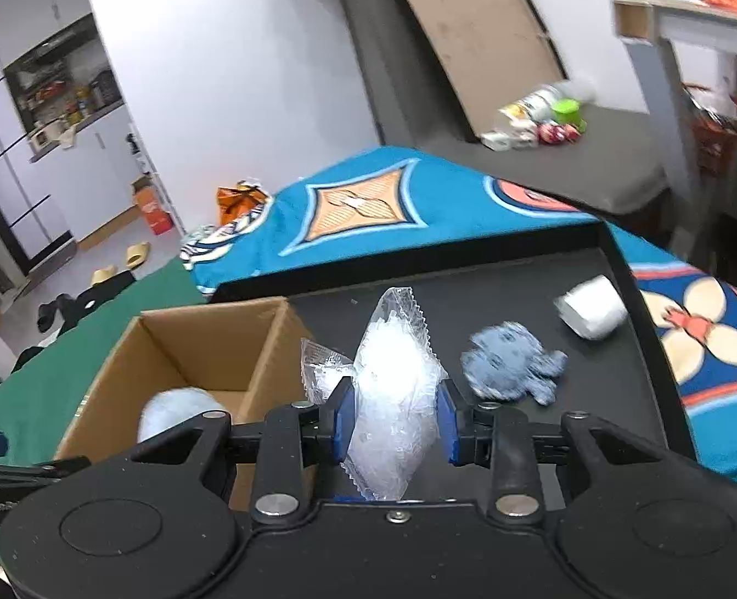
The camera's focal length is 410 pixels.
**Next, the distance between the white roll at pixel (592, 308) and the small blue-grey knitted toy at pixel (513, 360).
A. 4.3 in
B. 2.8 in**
B. 2.8 in

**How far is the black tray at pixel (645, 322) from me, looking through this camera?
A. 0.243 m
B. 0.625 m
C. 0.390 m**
A. 0.243 m

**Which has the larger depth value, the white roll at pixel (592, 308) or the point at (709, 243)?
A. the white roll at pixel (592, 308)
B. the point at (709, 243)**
B. the point at (709, 243)

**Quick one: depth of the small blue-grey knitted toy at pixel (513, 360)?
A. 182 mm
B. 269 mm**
B. 269 mm

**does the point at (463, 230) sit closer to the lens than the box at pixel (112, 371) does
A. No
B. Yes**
A. No

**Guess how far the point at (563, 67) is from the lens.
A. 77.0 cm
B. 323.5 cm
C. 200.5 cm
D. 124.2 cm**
A. 77.0 cm

